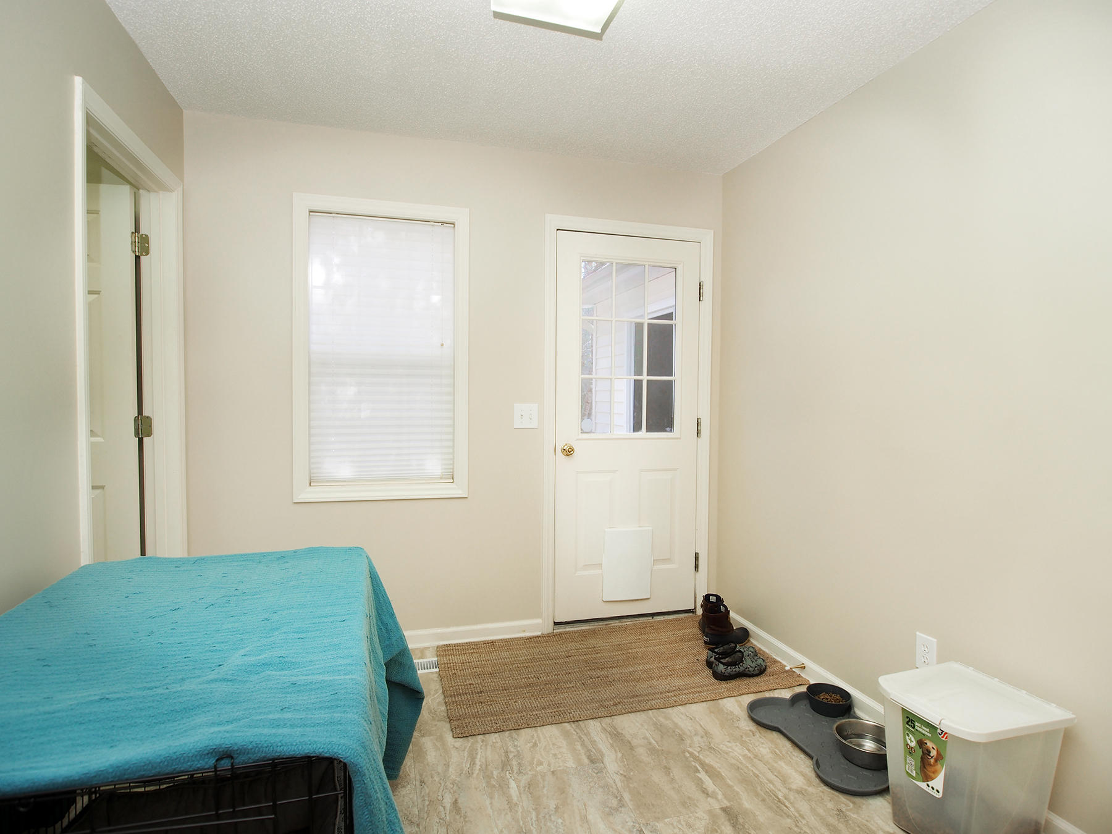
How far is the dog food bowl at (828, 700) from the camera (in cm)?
225.4
